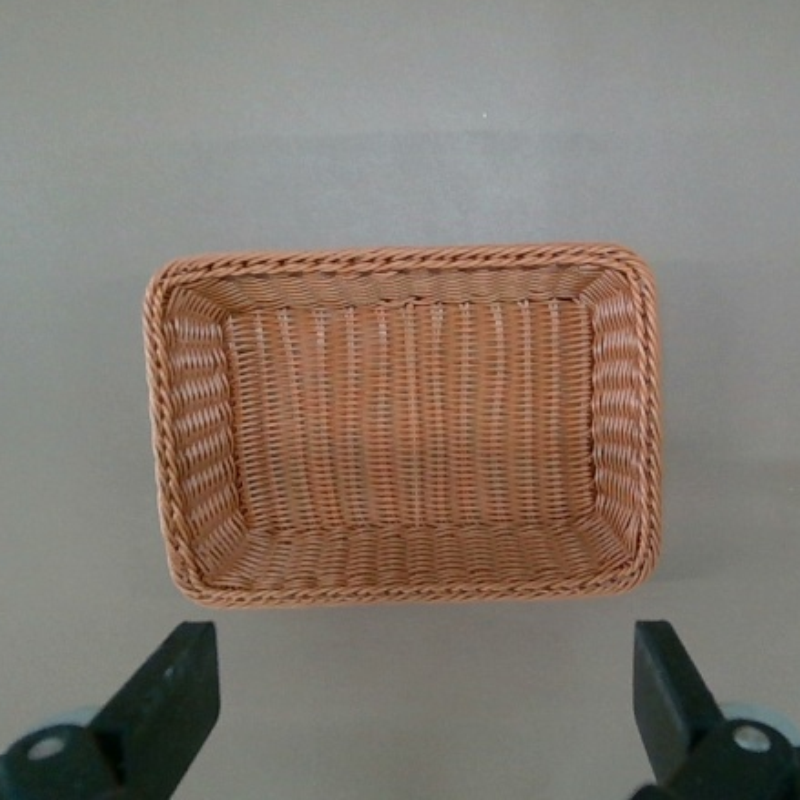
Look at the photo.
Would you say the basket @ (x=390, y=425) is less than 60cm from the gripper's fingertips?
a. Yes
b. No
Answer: a
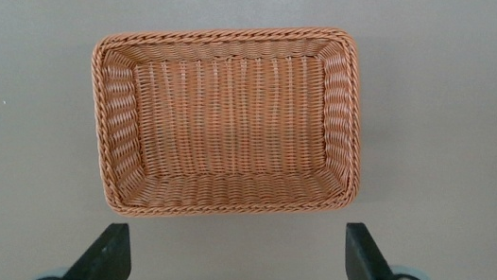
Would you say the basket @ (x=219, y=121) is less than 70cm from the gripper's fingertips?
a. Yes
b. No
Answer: a
